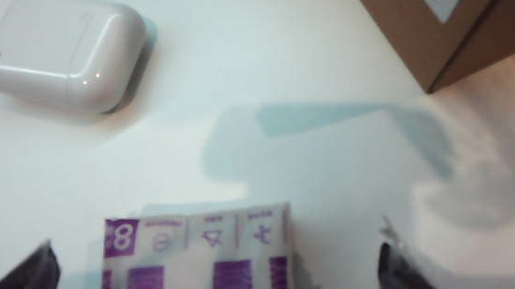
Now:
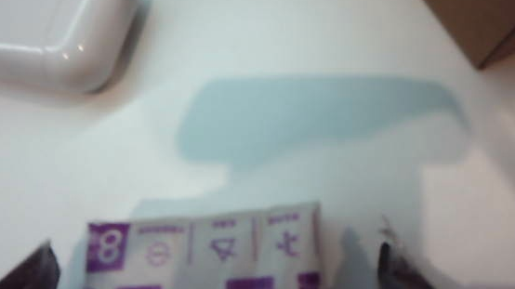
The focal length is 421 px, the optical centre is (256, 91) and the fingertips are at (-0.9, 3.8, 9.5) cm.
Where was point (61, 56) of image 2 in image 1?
[82, 82]
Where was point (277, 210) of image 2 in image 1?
[255, 208]
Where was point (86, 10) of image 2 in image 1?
[103, 44]
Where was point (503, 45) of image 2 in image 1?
[443, 74]
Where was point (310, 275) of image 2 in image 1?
[280, 258]
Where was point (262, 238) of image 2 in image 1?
[243, 230]
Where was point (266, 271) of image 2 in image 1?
[245, 255]
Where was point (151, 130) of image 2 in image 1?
[157, 145]
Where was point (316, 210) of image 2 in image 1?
[286, 208]
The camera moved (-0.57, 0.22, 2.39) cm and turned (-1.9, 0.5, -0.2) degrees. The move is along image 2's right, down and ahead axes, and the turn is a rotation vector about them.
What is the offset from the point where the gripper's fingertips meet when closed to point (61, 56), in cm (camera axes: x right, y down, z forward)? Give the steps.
Same point in image 1: (82, 82)
Lens distortion: small
Corrected for the turn = (82, 82) rotated by (1.9, -0.5, 0.2) degrees = (78, 67)
Parallax in x = 78 - 61 = 17 px
Pixels from centre = 78 - 256 = -178 px
Depth = (focal length · move right - pixels from centre · move ahead) / parallax = (421 · (-0.57) - (-178) · 2.39) / 17 = (-239.97 - (-425.42)) / 17 = 185.45 / 17 = 10.9 cm
Right of the camera = (x - centre x) · depth / focal length = (61 - 256) · 10.9 / 421 = -5.0 cm
Down from the camera = (y - centre y) · depth / focal length = (56 - 91) · 10.9 / 421 = -0.9 cm
From the fingertips = (right, down, depth) - fingertips = (-5.0, -0.9, 10.9) - (-0.9, 3.8, 9.5) = (-4.1, -4.7, 1.4) cm
Would the fingertips close on that exact spot? no
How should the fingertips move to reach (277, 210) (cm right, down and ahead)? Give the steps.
Same point in image 1: (255, 208)
Lens distortion: small
Corrected for the turn = (255, 208) rotated by (1.9, -0.5, 0.2) degrees = (251, 193)
Parallax in x = 251 - 277 = -26 px
Pixels from centre = 251 - 256 = -5 px
Depth = (focal length · move right - pixels from centre · move ahead) / parallax = (421 · (-0.57) - (-5) · 2.39) / (-26) = (-239.97 - (-11.95)) / (-26) = -228.02 / (-26) = 8.8 cm
Right of the camera = (x - centre x) · depth / focal length = (277 - 256) · 8.8 / 421 = 0.4 cm
Down from the camera = (y - centre y) · depth / focal length = (210 - 91) · 8.8 / 421 = 2.5 cm
From the fingertips = (right, down, depth) - fingertips = (0.4, 2.5, 8.8) - (-0.9, 3.8, 9.5) = (1.3, -1.3, -0.7) cm
Would the fingertips close on that exact spot? maybe
